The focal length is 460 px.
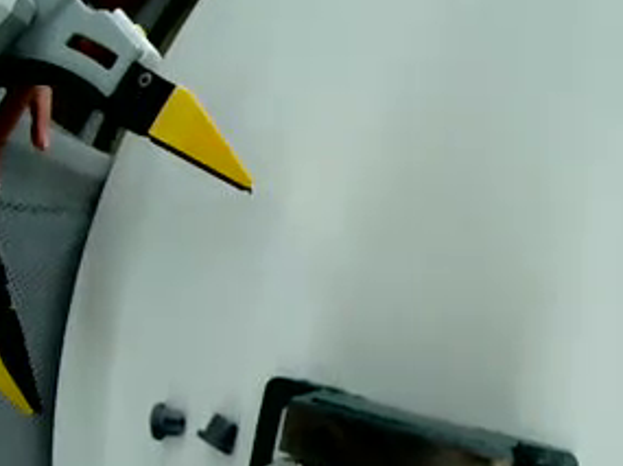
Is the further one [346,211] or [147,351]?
[147,351]

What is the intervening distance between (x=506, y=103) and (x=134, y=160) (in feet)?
0.742

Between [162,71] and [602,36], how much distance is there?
28.2cm

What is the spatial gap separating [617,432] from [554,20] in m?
0.219

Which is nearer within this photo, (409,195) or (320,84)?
(409,195)

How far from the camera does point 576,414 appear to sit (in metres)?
0.152

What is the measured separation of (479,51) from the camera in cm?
22.6

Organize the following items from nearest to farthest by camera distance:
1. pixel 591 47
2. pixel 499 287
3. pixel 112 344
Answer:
1. pixel 499 287
2. pixel 591 47
3. pixel 112 344

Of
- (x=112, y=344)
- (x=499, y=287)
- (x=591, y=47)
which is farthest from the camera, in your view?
(x=112, y=344)

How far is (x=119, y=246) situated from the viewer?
273mm

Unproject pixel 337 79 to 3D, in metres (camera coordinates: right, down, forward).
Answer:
(0.010, -0.085, 0.250)

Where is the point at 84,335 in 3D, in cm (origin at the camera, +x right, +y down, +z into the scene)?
(-14.8, 5.3, 26.6)

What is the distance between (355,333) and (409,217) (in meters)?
0.057

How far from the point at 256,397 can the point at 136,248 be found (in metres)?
0.120

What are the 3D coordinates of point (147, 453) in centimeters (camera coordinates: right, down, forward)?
(-9.7, 11.0, 22.3)

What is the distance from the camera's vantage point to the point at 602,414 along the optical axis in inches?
5.82

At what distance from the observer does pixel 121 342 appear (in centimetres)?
25.1

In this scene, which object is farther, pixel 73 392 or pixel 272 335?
pixel 73 392

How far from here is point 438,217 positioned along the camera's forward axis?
202 millimetres

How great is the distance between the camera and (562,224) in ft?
0.590

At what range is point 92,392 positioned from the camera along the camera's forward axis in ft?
0.822

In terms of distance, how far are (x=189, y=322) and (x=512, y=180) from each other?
17.3 centimetres

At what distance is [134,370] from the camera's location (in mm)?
241
